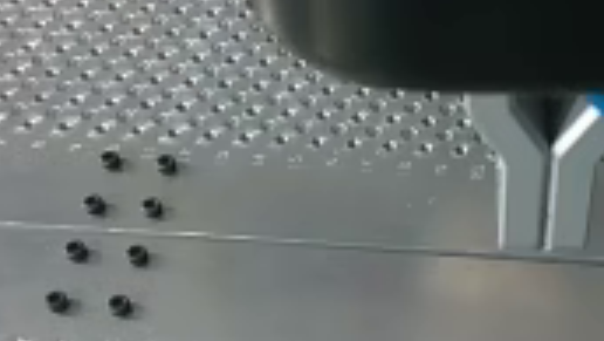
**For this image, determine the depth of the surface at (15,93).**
About 64.1cm.

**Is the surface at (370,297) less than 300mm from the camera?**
No.

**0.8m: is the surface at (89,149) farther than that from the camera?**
No.

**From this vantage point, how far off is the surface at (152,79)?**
About 63.9cm.

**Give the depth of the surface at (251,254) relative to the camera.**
About 54.9cm.

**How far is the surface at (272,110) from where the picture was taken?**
About 61.5cm.

